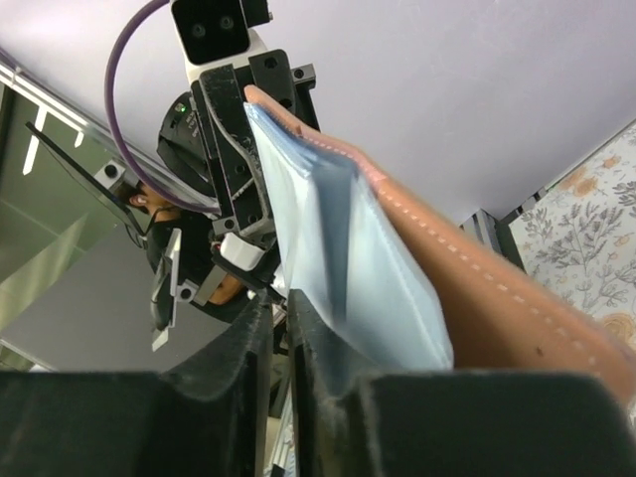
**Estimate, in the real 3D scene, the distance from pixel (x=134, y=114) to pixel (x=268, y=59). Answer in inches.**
Straight line: 23.6 in.

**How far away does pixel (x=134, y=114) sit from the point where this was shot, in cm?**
75.3 cm, roughly.

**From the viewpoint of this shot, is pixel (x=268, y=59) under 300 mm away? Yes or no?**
yes

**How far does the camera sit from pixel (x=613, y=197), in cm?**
Pixel (x=613, y=197) sits about 50.9 cm away.

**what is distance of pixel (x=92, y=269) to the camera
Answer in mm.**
Maybe 2220 mm.

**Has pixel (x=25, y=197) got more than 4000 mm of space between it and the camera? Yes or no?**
no

